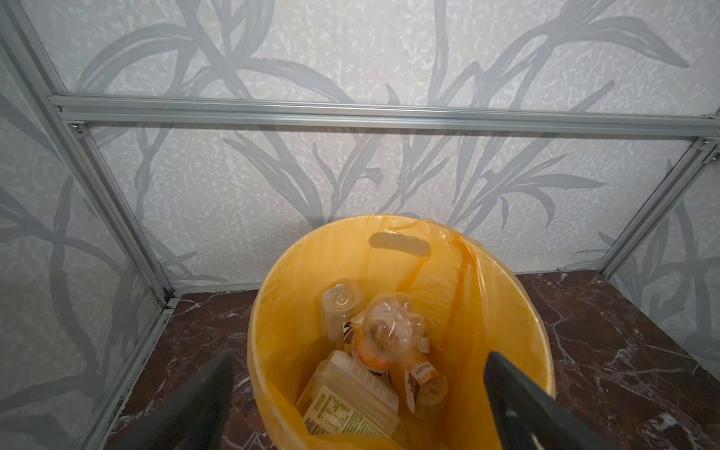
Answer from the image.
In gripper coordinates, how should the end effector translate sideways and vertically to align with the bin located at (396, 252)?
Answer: Move 5.9 cm to the right and 11.3 cm down.
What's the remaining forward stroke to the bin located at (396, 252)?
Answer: The bin located at (396, 252): 25.2 cm.
